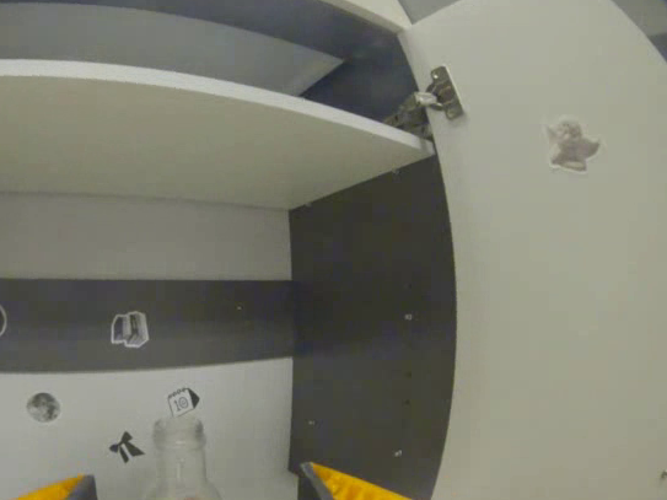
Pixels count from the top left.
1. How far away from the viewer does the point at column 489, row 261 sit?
31.6 cm
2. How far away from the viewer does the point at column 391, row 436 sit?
38.0 cm
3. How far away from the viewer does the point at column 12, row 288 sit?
31.4 cm
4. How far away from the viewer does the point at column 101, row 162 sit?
31.3 cm
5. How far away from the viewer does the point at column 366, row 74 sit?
42.9 cm
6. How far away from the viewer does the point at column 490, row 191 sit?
31.6 cm
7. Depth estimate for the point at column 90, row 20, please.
27.7 cm
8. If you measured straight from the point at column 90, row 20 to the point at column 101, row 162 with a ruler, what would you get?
18.0 cm
